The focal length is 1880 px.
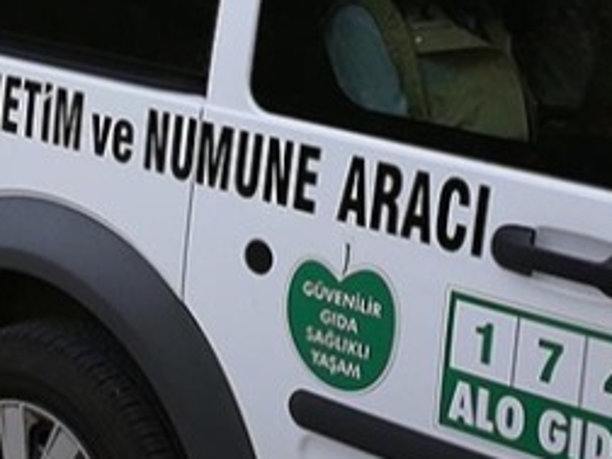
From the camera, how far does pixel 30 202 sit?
346 cm

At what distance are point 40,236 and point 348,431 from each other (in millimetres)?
768

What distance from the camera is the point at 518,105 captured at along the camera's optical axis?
9.13 ft

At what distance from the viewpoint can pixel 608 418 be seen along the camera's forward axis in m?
2.63

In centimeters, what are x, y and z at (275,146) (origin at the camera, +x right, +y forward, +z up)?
(-5, 303, 13)

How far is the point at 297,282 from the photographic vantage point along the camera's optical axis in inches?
118

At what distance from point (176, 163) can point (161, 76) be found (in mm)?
156

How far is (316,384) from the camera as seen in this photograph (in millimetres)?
3016

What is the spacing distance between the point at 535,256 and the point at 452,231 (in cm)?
16

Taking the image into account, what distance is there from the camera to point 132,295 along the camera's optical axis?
10.7ft

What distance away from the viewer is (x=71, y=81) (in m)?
3.37

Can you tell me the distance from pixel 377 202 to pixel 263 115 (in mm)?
285

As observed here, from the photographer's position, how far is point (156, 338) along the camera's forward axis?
10.6ft

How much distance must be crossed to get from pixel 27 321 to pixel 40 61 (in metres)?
0.50

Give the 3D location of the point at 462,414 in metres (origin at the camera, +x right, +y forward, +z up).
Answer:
(0.23, 2.81, -0.28)

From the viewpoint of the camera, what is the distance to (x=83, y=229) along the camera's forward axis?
11.0ft

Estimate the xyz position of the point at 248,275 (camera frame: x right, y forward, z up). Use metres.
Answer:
(-0.09, 3.08, -0.08)
